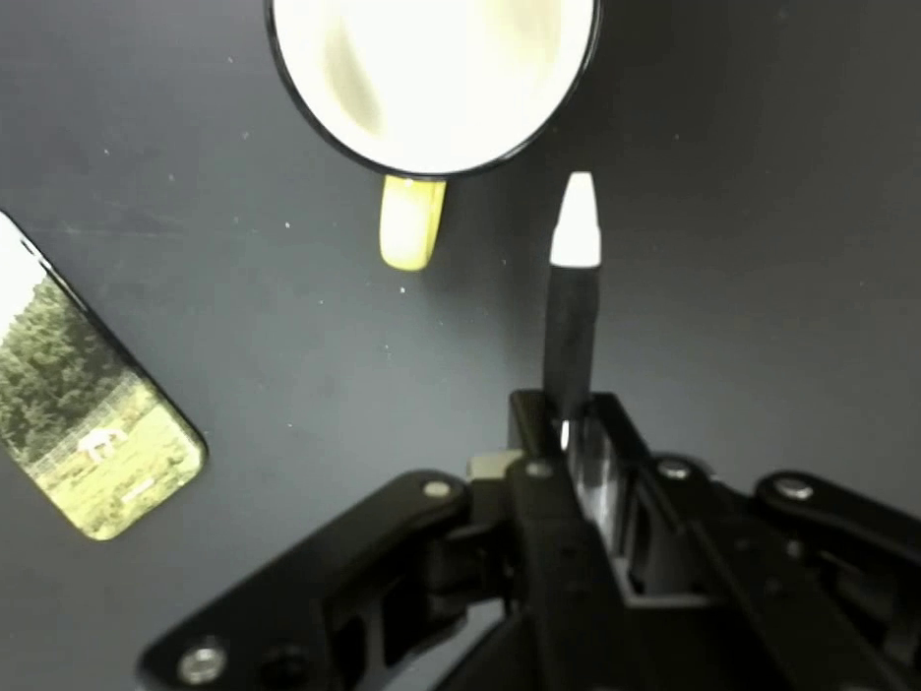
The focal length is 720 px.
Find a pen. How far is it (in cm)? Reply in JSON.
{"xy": [574, 304], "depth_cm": 16.4}
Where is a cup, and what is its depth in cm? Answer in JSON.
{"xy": [435, 88], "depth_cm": 28.4}
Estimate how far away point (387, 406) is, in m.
0.329
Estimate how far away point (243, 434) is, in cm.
33.5
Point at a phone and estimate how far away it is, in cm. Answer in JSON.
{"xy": [41, 380], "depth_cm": 32.7}
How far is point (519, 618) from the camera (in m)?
0.093
